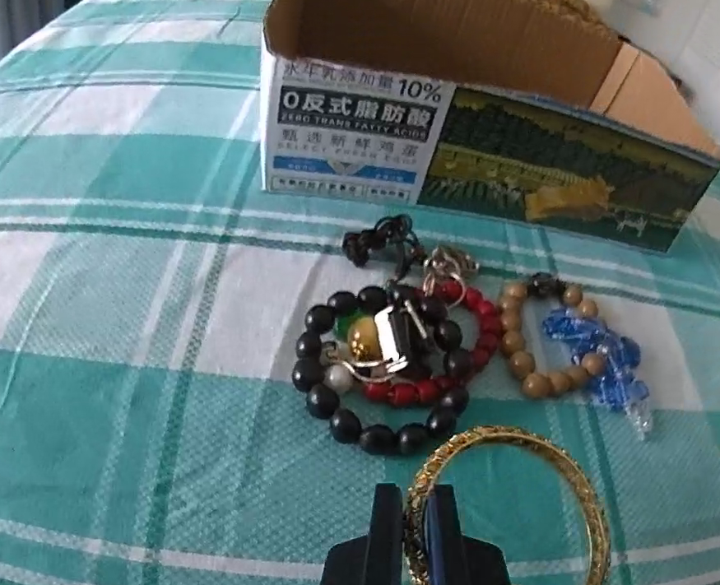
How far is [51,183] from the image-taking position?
0.26 m

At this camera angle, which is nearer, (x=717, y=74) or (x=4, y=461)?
(x=4, y=461)

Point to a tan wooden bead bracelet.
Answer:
(529,369)

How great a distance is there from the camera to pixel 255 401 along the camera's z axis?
18.6cm

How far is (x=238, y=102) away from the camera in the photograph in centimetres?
34.4

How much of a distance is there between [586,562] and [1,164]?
15.41 inches

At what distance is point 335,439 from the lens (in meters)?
0.18

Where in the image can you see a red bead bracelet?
[485,338]

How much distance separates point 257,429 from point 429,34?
355mm

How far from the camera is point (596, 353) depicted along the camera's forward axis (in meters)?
0.22

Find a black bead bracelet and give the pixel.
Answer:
(331, 393)

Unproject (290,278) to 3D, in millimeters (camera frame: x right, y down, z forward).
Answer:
(-32, -7, 234)

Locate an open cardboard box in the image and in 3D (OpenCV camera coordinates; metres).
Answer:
[480,146], at (0.061, -0.079, 0.256)

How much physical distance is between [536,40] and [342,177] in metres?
0.26

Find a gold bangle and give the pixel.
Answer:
(545,475)

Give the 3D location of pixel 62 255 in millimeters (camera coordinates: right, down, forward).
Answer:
(-148, -23, 222)

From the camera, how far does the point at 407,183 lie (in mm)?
276

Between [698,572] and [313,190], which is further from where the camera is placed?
[313,190]

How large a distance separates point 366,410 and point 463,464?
43 mm

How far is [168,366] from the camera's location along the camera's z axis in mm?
191

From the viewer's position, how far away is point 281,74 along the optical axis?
22.6cm

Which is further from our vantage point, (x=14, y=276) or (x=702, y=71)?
(x=702, y=71)
